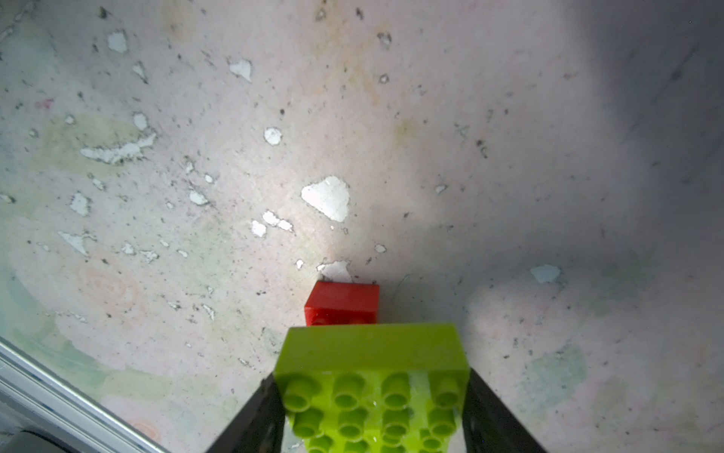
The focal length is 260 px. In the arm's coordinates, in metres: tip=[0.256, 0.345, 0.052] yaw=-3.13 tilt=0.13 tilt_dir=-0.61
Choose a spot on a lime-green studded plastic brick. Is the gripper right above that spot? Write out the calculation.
Lime-green studded plastic brick: pixel (373, 382)
Where the gripper would land: (366, 379)
Offset right in the image ≈ 0.003 m
Offset up in the image ≈ 0.010 m
Image right, in the arm's axes = (cos(yaw), sin(yaw)) = (cos(-3.13), sin(-3.13)) = (-1.000, -0.012)
Image up, in the arm's axes = (-sin(yaw), cos(yaw)) = (0.012, -1.000)
Move = offset right × image right + offset up × image up = 0.003 × (-1.000, -0.012) + 0.010 × (0.012, -1.000) = (-0.003, -0.010) m
New position = tip + move = (0.256, 0.345) + (-0.003, -0.010) = (0.253, 0.335) m
Distance to move = √((-0.003)² + (-0.010)²) = 0.010 m
Lined up (within 0.02 m)? 0.010 < 0.02, so yes
